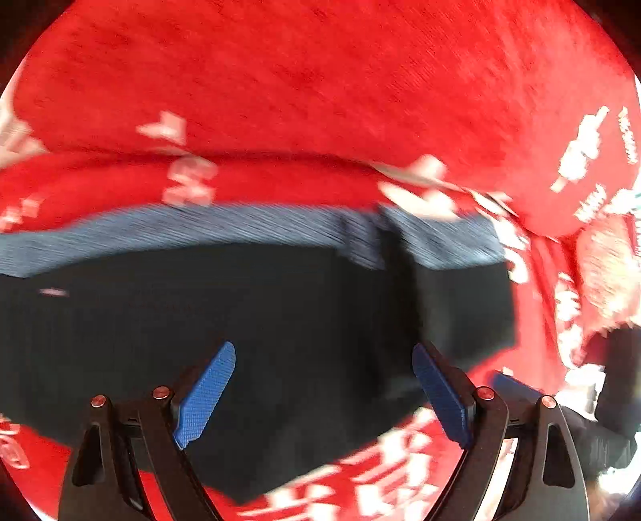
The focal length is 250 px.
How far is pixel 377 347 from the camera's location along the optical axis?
7.19 inches

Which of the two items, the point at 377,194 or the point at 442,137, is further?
the point at 377,194

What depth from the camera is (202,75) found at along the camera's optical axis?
0.336ft

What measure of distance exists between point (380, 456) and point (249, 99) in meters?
0.30

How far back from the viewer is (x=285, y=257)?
0.570ft

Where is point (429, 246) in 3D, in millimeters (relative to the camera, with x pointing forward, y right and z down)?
(228, 107, -26)

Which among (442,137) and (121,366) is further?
(442,137)

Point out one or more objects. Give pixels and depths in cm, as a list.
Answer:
- folded dark pants (248, 321): 15.5 cm
- red cloth (321, 80): 12.3 cm

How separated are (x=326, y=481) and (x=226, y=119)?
0.944ft

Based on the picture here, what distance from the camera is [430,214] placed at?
0.843ft

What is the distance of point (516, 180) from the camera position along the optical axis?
240mm

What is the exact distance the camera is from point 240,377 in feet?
0.47

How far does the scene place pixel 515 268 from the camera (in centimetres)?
32.4

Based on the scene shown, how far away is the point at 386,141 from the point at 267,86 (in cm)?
10.8

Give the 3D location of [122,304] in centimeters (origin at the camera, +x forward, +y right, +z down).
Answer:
(12.6, -13.5, 2.2)

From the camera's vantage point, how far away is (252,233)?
17.1cm

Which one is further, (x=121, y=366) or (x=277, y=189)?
(x=277, y=189)

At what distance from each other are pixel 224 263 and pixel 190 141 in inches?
3.94
